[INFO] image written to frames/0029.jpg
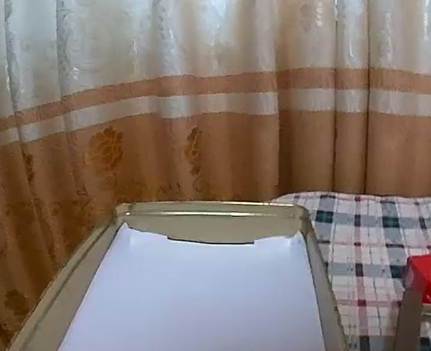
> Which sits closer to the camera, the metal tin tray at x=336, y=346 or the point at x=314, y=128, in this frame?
the metal tin tray at x=336, y=346
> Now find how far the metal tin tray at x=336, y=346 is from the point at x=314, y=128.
39.8 centimetres
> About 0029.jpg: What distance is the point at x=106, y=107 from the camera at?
64.9 centimetres
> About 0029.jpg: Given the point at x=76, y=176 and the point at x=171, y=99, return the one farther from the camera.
the point at x=76, y=176
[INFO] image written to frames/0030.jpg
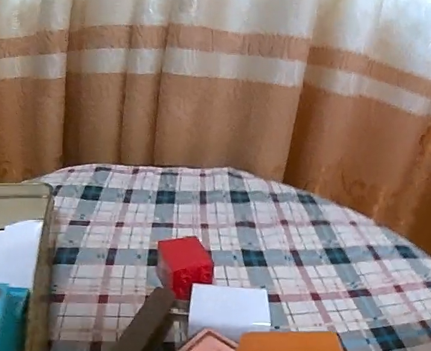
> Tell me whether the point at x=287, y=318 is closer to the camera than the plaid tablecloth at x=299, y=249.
yep
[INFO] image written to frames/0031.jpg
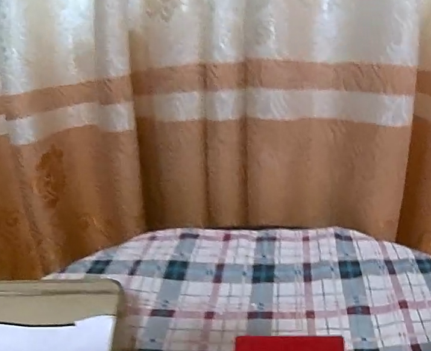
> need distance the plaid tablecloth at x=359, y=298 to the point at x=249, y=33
28.9 centimetres
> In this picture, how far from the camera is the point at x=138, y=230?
47.6 centimetres
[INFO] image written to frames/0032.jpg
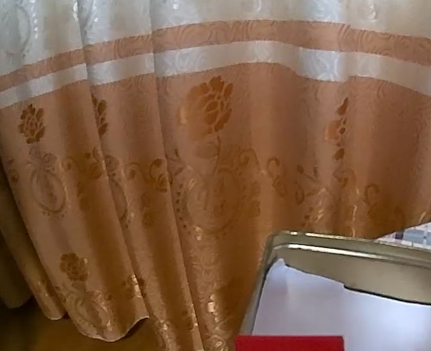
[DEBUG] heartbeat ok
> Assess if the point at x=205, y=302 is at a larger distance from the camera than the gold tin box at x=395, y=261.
yep
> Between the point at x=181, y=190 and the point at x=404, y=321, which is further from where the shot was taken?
the point at x=181, y=190
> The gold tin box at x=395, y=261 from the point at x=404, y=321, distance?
4.0 centimetres
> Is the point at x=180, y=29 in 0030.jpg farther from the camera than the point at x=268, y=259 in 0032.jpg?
yep
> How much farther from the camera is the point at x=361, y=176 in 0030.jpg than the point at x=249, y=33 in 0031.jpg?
24.9 centimetres
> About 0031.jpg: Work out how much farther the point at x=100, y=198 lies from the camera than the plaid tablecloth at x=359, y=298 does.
25.7 centimetres
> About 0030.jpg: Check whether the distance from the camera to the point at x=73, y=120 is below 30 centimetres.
nope
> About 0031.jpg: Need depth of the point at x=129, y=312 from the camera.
29.3 centimetres
